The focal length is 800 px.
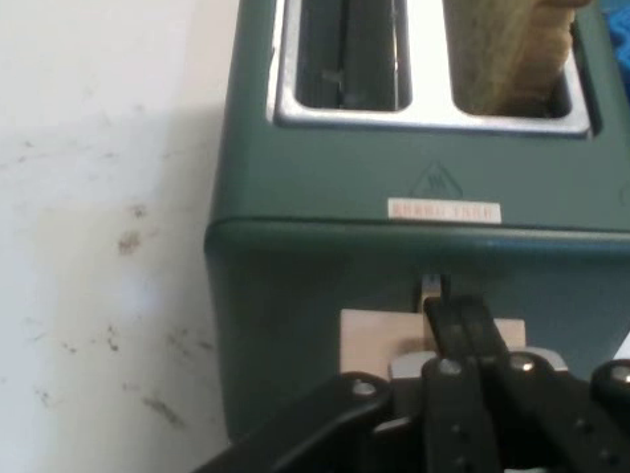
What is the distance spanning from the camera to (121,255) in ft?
1.31

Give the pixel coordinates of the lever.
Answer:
(368, 341)

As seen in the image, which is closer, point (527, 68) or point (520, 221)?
point (520, 221)

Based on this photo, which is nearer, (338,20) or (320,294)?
(320,294)

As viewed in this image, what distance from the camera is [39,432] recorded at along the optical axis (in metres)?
0.34

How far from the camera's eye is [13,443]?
1.117 ft

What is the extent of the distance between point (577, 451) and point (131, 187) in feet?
1.14

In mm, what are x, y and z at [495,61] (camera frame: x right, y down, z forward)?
(57, -56, 254)

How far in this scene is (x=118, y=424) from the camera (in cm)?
34.6

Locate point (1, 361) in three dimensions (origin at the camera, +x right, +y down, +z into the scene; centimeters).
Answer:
(-14.0, 5.6, 36.3)

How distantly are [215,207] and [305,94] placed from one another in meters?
0.05

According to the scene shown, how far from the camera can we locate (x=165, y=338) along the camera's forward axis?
372 mm

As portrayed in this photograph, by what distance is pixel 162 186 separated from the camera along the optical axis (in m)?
0.43

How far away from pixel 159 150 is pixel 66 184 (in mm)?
52

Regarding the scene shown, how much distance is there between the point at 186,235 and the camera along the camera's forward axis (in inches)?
16.02

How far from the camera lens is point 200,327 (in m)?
0.38

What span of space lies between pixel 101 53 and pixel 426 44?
297 millimetres

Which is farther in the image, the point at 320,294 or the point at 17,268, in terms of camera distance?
the point at 17,268
